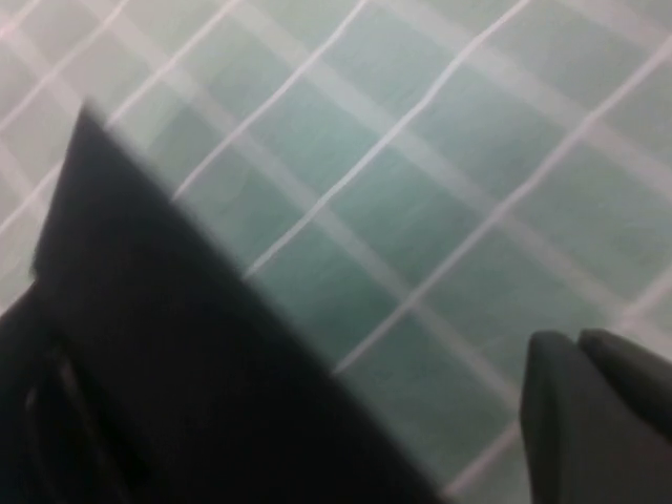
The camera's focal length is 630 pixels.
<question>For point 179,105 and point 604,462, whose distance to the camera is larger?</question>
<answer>Point 179,105</answer>
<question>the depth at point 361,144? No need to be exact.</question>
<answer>24 centimeters</answer>
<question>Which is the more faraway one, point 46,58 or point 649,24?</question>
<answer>Point 46,58</answer>
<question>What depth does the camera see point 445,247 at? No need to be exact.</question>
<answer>21 centimeters</answer>
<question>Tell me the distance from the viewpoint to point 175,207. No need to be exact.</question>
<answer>26 centimeters</answer>
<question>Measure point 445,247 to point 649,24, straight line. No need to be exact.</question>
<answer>11 centimeters</answer>
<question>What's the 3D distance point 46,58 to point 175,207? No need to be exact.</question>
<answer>13 centimeters</answer>
